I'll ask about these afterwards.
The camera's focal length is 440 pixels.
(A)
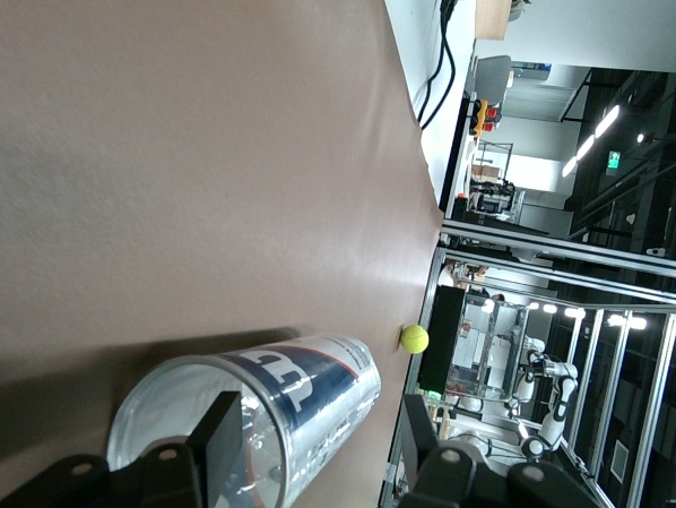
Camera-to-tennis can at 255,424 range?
0.203m
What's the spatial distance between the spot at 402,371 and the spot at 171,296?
1.147m
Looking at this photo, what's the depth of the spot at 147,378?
0.175m
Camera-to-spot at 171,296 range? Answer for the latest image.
0.191m
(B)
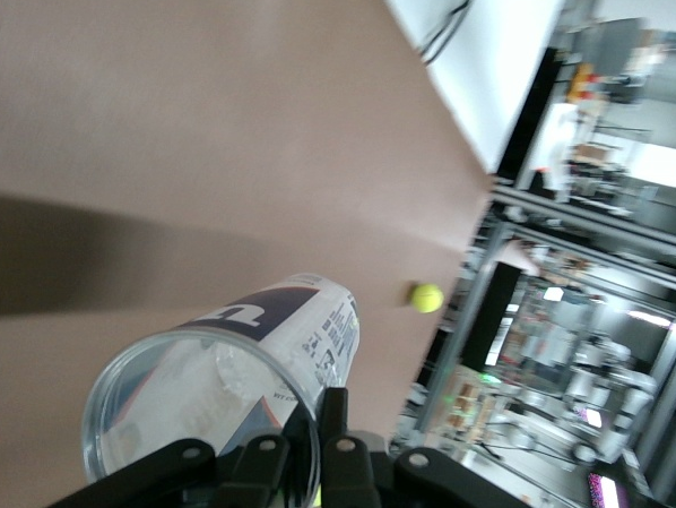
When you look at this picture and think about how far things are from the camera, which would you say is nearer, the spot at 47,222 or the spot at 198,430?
The spot at 198,430
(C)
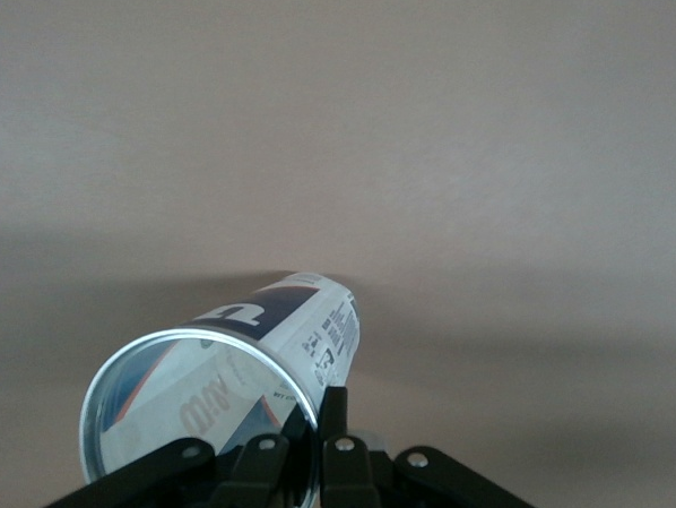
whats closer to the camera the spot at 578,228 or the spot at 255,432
The spot at 255,432
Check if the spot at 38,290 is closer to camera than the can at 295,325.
Nope
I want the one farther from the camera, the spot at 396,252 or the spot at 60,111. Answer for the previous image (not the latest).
The spot at 396,252
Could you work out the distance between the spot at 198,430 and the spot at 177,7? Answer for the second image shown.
0.283m
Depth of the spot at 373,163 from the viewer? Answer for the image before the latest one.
0.637m
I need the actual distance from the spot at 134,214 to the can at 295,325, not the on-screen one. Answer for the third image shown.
0.217m
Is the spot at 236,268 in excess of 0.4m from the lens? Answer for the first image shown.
Nope
